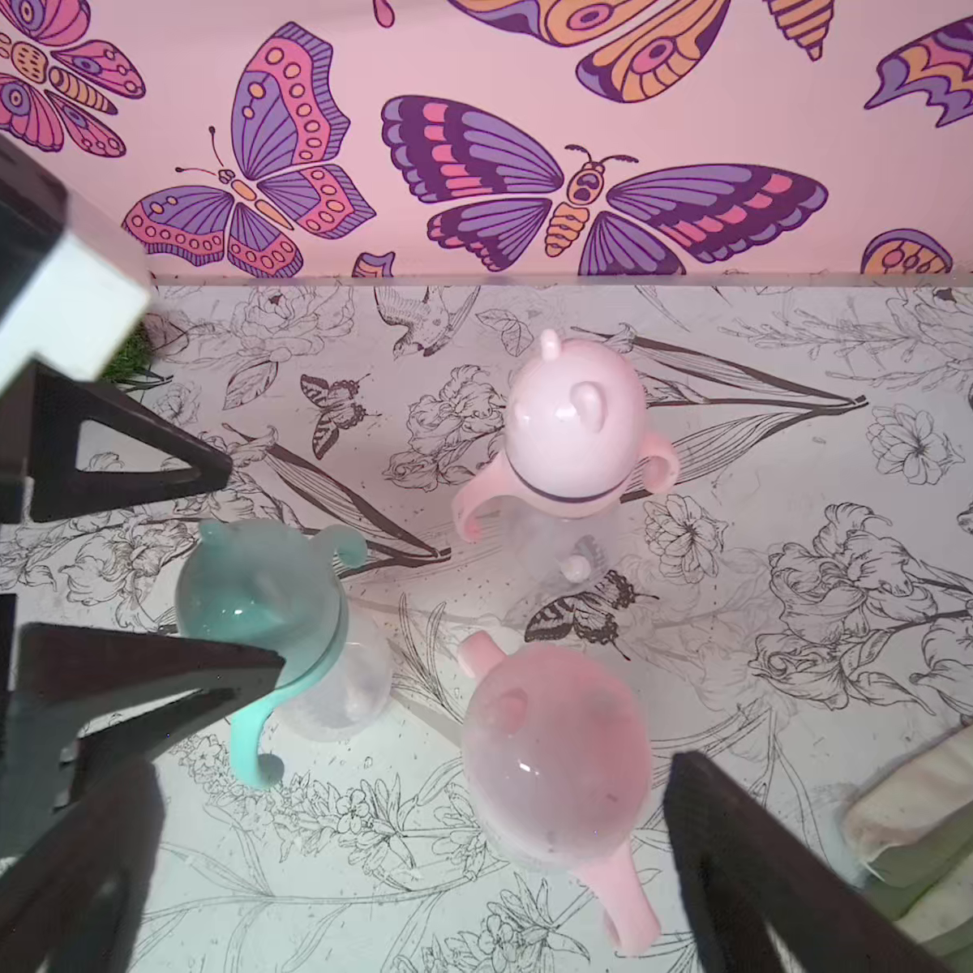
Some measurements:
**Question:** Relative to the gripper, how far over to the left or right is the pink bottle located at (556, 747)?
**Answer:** Probably 4.4 centimetres right.

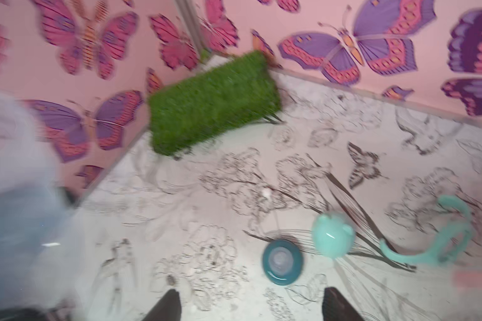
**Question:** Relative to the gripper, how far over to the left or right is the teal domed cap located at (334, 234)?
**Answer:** Probably 12.3 centimetres right.

